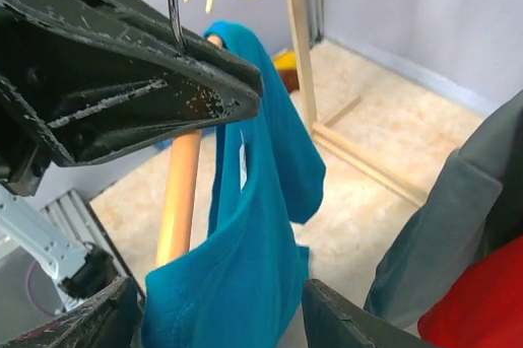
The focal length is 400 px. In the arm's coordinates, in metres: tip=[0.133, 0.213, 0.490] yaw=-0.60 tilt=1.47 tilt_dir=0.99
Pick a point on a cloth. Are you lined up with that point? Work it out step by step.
Cloth: pixel (222, 303)
Where the gripper would land if lowered straight down: (239, 314)
Offset right in the picture ≈ -0.005 m
Offset up in the picture ≈ 0.002 m
Picture right, in the arm's axes = (cos(yaw), sin(yaw)) = (cos(-0.60), sin(-0.60)) = (0.825, -0.565)
Picture up, in the arm's axes = (-sin(yaw), cos(yaw)) = (0.565, 0.825)
Move = offset right × picture right + offset up × picture up = -0.005 × (0.825, -0.565) + 0.002 × (0.565, 0.825) = (-0.003, 0.004) m
Goal = tip + move = (0.133, 0.213) + (-0.003, 0.004) = (0.130, 0.217) m
Length of the move = √((-0.003)² + 0.004²) = 0.005 m
Lined up (within 0.02 m)? 0.005 < 0.02, so yes
